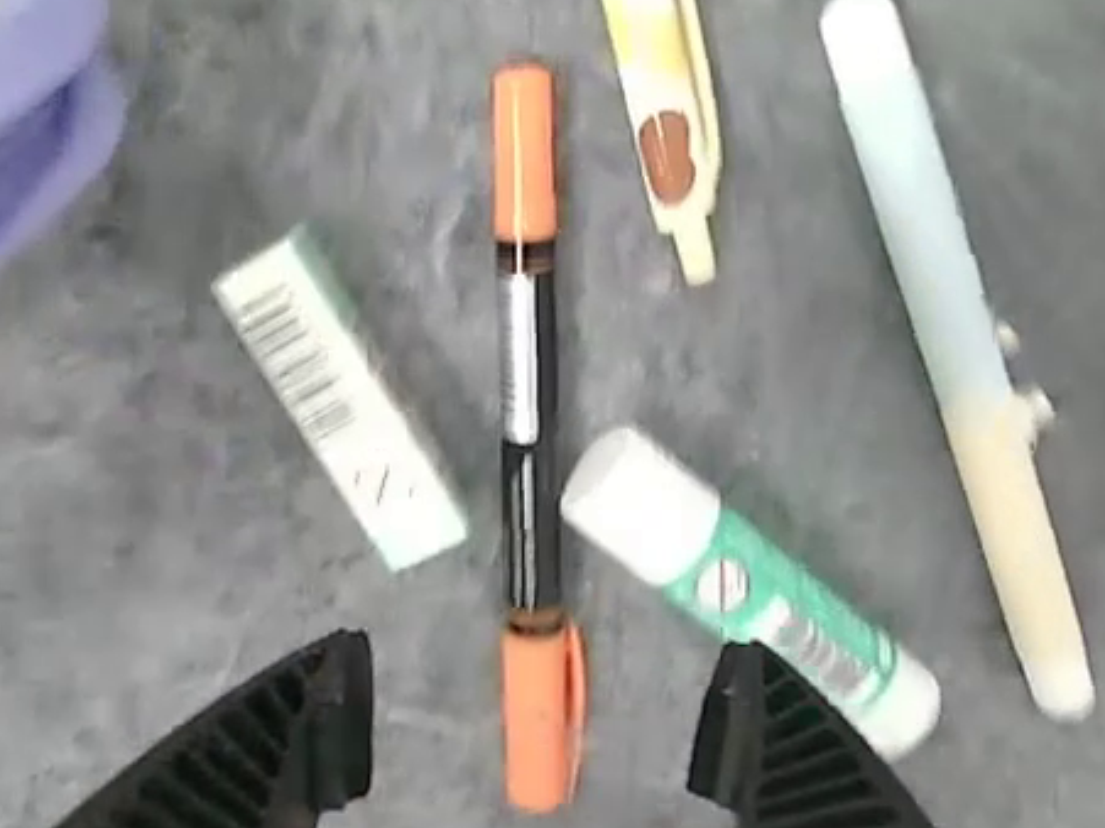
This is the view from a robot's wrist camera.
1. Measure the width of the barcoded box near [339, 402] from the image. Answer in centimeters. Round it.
2cm
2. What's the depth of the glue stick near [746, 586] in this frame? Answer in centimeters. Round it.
21cm
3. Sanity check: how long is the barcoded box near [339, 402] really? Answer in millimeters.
62mm
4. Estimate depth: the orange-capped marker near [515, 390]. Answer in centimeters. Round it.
21cm
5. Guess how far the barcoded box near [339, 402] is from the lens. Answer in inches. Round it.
8in
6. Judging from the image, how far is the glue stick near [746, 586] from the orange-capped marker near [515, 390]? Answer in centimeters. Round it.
6cm
